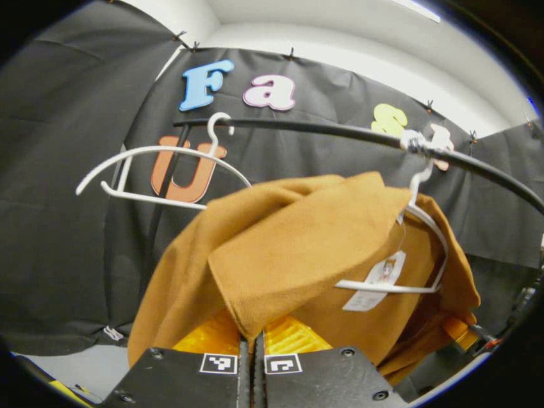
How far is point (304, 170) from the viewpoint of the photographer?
77.5 centimetres

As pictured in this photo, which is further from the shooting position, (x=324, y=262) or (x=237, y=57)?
(x=237, y=57)

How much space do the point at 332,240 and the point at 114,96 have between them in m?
1.03

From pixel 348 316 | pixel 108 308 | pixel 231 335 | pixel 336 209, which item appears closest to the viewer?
pixel 231 335

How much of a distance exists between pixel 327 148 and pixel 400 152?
350mm

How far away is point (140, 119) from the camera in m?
0.76

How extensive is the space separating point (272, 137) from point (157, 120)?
0.55 m

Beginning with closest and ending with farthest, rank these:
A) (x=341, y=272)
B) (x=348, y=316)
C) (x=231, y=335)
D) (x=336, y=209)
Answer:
(x=231, y=335) < (x=341, y=272) < (x=336, y=209) < (x=348, y=316)

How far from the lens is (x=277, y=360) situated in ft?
0.19

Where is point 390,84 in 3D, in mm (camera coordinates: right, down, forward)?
(674, -749, 801)

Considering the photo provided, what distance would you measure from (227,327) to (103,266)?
1.02 metres

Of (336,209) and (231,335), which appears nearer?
(231,335)

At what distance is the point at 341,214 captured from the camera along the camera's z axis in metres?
0.13

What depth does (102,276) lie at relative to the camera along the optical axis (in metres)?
0.67

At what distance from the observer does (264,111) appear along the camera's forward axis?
79.7cm

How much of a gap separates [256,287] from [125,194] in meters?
0.23

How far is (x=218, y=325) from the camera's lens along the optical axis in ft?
0.30

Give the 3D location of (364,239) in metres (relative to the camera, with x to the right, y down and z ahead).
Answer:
(0.060, 0.025, 0.122)

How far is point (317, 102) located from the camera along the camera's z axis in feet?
2.61

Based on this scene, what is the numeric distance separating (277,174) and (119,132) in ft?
2.42

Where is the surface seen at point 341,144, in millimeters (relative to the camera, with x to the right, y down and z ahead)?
(287, -275, 771)

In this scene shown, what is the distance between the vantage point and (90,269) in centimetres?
62.0

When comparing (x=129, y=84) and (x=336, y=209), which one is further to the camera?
(x=129, y=84)
